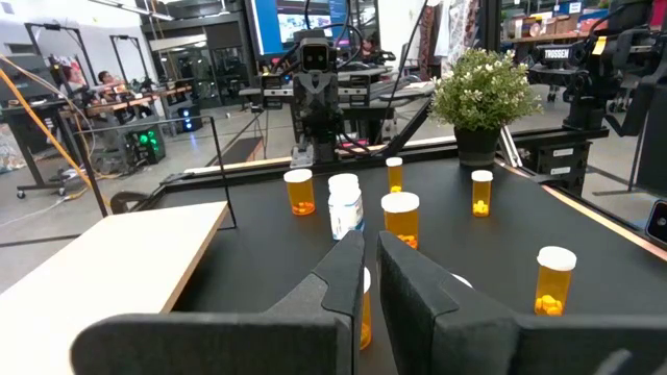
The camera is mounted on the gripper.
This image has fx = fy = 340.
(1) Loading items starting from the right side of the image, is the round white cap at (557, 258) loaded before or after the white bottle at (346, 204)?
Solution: before
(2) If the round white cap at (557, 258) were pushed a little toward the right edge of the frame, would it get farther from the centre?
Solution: yes
